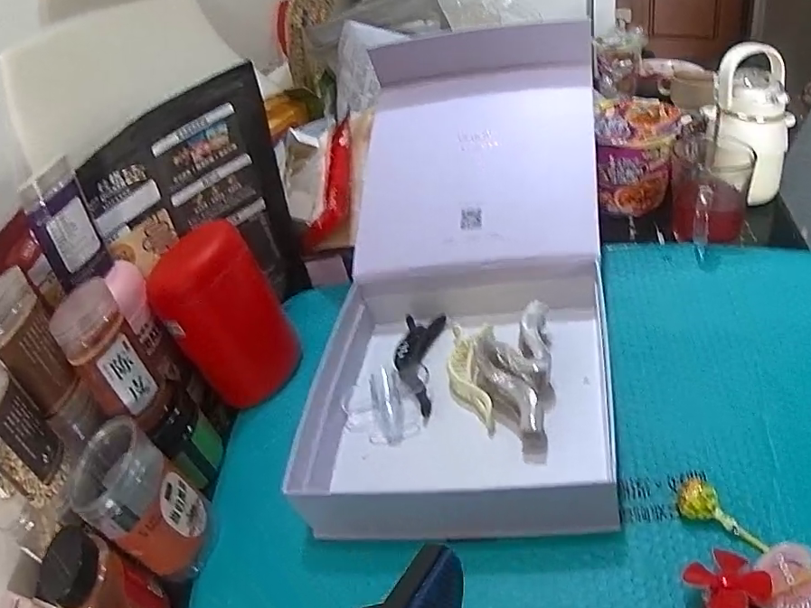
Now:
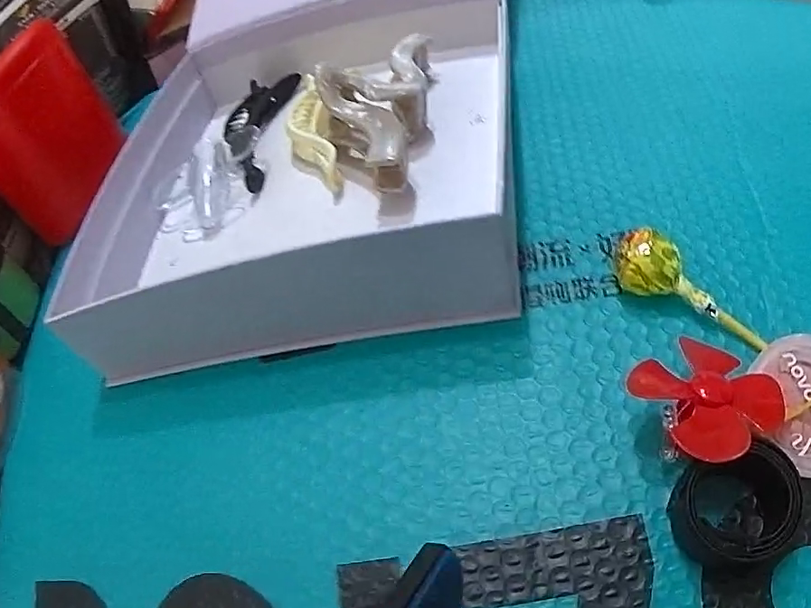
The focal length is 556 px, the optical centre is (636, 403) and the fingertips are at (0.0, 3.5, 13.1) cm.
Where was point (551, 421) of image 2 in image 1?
[638, 593]
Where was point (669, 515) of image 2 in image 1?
out of view
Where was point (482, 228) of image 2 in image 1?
[603, 487]
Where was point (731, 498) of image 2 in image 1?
out of view
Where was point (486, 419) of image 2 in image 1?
[600, 590]
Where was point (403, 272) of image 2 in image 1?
[553, 506]
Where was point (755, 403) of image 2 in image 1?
[754, 587]
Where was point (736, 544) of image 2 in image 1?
out of view
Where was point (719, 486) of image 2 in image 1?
out of view
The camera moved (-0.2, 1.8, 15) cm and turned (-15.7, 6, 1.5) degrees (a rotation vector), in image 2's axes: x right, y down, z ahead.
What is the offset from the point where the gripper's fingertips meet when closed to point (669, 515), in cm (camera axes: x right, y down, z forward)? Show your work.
Same point in image 1: out of view, so can't triangulate
Depth ≈ 18.3 cm
Right of the camera = (x − centre x) × depth / focal length = (669 − 636) × 18.3 / 556 = 1.1 cm
Down from the camera = (y − centre y) × depth / focal length = (515 − 403) × 18.3 / 556 = 3.7 cm
From the fingertips = (right, down, depth) − fingertips = (1.1, 3.7, 18.3) − (0.0, 3.5, 13.1) = (1.1, 0.2, 5.2) cm
Is that point where the fingertips would close? no
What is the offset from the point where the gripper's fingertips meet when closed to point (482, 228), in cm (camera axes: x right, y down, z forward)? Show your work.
Same point in image 1: (603, 487)
Lens distortion: too large to triangulate
Depth ≈ 17.0 cm
Right of the camera ≈ -5.0 cm
Down from the camera ≈ -5.7 cm
From the fingertips = (right, down, depth) − fingertips = (-5.0, -5.7, 17.0) − (0.0, 3.5, 13.1) = (-5.0, -9.2, 3.9) cm
Is that point where the fingertips would close? no
